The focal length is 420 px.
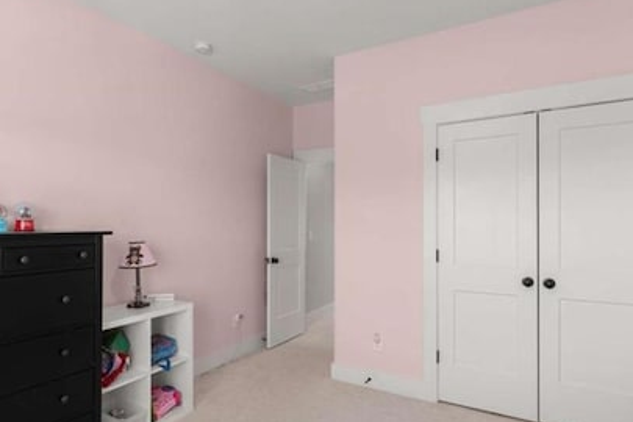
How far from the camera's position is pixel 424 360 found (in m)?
3.22

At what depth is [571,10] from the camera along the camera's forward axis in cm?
287

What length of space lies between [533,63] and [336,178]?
5.00 ft

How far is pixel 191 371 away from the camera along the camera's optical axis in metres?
2.84

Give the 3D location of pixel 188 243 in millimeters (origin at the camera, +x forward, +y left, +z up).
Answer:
(3391, 1081, -267)

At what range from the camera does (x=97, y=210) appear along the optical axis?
103 inches

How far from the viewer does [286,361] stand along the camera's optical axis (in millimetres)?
3898

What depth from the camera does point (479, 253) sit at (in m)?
3.10

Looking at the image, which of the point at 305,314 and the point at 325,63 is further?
the point at 305,314

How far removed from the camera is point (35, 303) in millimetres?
1744

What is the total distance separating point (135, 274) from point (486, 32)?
2975mm

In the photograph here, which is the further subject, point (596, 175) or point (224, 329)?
point (224, 329)

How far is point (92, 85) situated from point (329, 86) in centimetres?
232

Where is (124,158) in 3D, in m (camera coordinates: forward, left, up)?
(2.81, 1.36, 0.37)

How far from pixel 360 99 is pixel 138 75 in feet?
5.64

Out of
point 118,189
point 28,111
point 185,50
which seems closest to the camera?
point 28,111

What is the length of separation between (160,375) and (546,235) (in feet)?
9.03

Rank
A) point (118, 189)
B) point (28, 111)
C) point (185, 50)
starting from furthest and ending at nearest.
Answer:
point (185, 50), point (118, 189), point (28, 111)

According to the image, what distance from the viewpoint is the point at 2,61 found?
208 centimetres

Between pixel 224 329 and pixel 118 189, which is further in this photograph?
pixel 224 329

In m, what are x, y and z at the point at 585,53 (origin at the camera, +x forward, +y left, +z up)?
(2.85, -1.61, 0.96)

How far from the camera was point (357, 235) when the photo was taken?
137 inches

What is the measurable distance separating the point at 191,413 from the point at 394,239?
1.92 m
